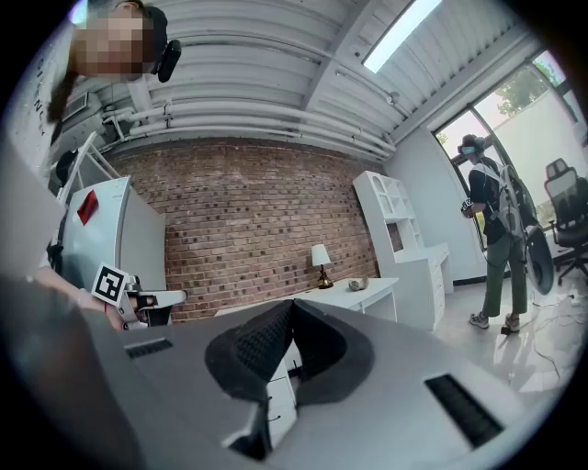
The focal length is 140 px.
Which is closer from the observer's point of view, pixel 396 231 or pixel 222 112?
pixel 222 112

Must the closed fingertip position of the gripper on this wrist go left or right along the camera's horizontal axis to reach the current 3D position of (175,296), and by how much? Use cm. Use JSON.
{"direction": "left", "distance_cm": 24.7}

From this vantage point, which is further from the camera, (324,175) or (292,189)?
(324,175)

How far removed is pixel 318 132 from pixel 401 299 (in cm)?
218.5

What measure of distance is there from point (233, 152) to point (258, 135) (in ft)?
1.373

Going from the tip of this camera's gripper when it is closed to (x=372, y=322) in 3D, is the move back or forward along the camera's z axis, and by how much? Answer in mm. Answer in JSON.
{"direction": "back", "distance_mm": 41}

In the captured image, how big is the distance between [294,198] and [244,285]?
952 millimetres

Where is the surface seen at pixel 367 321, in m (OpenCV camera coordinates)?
(0.044, 0.052, 0.068)

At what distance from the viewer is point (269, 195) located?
1.324 meters

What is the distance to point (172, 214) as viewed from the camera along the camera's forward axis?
958mm

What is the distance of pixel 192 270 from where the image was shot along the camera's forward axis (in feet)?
3.030

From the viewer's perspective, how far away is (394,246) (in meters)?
1.729

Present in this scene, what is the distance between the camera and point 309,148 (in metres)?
1.722

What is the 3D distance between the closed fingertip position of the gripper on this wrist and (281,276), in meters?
1.102

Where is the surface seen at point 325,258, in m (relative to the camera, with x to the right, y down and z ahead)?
(0.270, 0.211, 1.146)

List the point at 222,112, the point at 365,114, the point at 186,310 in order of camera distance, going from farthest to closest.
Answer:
1. the point at 365,114
2. the point at 222,112
3. the point at 186,310

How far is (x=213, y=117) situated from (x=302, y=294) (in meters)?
1.892

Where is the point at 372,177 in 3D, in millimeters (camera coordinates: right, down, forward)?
(980, -696, 1525)

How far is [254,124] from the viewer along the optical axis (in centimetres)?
123.1

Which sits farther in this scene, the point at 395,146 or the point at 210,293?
the point at 395,146

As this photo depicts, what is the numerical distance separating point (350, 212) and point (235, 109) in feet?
5.877

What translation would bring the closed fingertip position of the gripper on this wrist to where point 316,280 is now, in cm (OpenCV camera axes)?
(22.0, 38.8, 114.8)

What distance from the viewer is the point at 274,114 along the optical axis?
4.336 ft

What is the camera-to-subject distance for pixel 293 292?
1.154 metres

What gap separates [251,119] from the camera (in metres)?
1.179

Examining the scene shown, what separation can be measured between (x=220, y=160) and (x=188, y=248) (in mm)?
923

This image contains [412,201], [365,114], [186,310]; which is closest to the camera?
[186,310]
